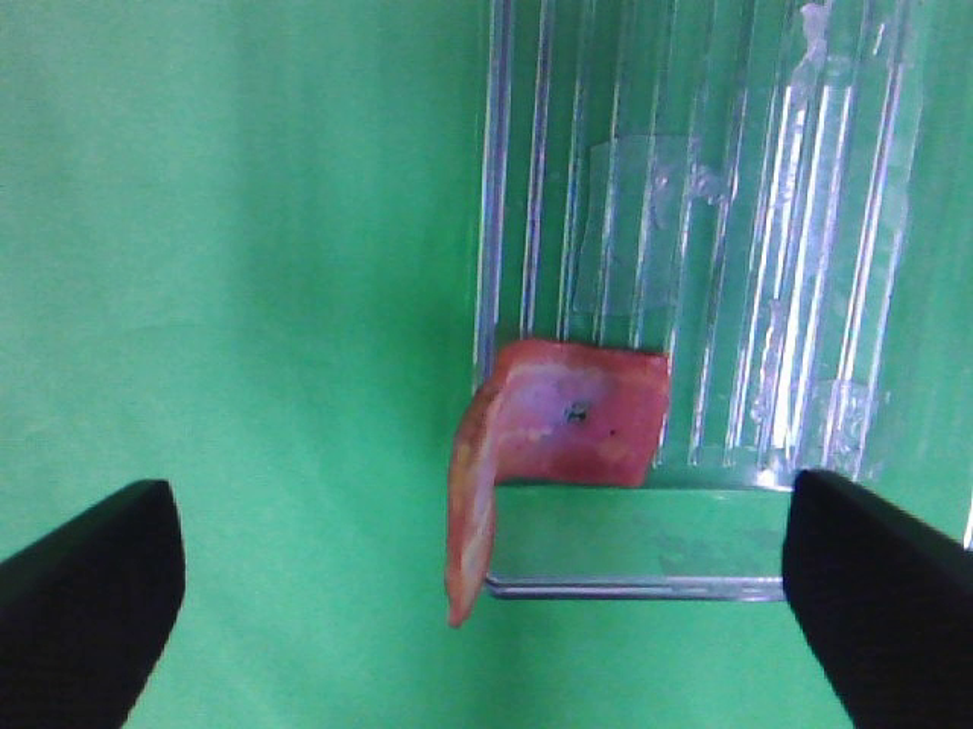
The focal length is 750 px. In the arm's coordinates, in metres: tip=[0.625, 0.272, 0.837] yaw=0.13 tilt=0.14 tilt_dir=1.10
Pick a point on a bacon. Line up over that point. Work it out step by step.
Bacon: at (570, 415)
Where the gripper would land: (472, 472)
Error right in the picture ≈ 0.037 m
Error up in the picture ≈ -0.020 m (measured parallel to the ground, though from here the point appears above the landing spot)
Picture right, in the arm's axes = (cos(yaw), sin(yaw)) = (cos(0.13), sin(0.13)) = (0.992, 0.130)
Picture up, in the arm's axes = (-sin(yaw), cos(yaw)) = (-0.130, 0.992)
Move = error right × picture right + error up × picture up = 0.037 × (0.992, 0.130) + (-0.020) × (-0.130, 0.992) = (0.039, -0.015) m
New position = tip + move = (0.625, 0.272) + (0.039, -0.015) = (0.664, 0.257) m
Length of the move = √(0.039² + (-0.015)²) = 0.042 m
Lined up before moving (within 0.02 m)? 0.042 ≥ 0.02, so no
